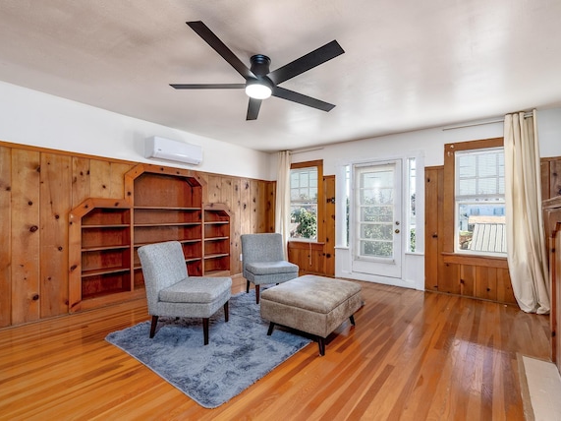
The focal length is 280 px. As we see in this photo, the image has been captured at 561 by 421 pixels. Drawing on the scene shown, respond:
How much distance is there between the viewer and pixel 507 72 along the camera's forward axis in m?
2.56

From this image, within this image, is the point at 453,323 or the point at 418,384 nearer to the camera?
the point at 418,384

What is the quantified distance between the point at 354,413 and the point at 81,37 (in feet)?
10.3

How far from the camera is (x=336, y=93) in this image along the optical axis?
3.03 metres

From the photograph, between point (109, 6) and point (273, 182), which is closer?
point (109, 6)

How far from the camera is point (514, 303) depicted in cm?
362

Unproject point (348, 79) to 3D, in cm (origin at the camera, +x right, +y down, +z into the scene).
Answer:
(64, -125, 269)

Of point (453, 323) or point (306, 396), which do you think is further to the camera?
point (453, 323)

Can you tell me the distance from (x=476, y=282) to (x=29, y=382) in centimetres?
484

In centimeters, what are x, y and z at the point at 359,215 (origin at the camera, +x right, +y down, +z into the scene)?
(139, 10, 500)

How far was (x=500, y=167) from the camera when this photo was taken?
3797 mm

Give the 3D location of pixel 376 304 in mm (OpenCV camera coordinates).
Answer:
(1245, 1214, 3662)

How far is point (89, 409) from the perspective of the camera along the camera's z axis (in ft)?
5.57

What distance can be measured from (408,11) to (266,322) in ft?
9.69

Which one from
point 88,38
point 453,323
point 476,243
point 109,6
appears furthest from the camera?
point 476,243

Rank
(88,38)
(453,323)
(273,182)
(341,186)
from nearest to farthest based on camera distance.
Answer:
(88,38) → (453,323) → (341,186) → (273,182)

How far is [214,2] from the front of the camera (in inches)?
67.4

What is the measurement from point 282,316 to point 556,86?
11.6 feet

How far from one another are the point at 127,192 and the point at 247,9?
2.89m

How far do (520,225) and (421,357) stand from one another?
237 cm

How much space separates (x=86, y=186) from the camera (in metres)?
3.41

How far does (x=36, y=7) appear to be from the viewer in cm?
176

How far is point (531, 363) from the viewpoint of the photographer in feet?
7.34
